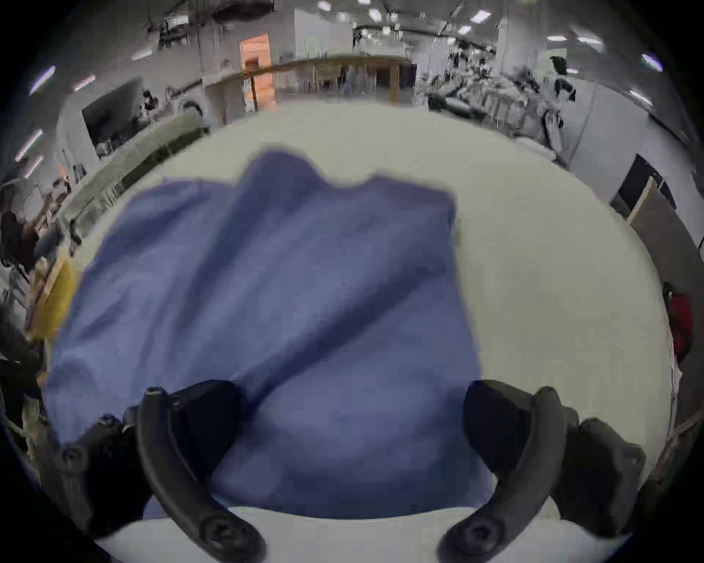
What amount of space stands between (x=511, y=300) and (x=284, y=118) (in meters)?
0.642

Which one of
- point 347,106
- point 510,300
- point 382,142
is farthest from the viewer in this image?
point 347,106

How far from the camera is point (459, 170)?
0.789 feet

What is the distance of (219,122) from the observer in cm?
137.6

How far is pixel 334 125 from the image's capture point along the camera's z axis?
0.356 meters

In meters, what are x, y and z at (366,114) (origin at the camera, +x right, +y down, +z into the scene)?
(0.037, -0.445, 0.438)

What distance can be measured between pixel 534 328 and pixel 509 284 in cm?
3.8

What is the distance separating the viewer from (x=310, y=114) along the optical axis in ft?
1.484

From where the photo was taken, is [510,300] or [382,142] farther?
[382,142]

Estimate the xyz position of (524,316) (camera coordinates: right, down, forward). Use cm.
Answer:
(12.0, 2.4, 11.2)

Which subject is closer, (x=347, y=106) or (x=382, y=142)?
(x=382, y=142)

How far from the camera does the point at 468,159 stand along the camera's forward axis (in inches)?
10.81

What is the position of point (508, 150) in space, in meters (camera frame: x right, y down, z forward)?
(0.423, -0.360, 0.385)

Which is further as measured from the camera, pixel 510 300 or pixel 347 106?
pixel 347 106

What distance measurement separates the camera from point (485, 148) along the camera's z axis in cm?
34.0

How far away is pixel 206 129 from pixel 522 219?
1.866m

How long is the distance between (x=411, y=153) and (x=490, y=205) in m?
0.147

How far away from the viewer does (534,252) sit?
15.0 centimetres

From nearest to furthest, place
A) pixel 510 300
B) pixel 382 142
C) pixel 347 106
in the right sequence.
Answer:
pixel 510 300, pixel 382 142, pixel 347 106

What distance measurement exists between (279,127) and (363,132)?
0.212 meters

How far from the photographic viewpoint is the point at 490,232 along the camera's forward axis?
0.529 ft

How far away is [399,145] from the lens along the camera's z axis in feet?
0.933

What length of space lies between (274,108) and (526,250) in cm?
90.3
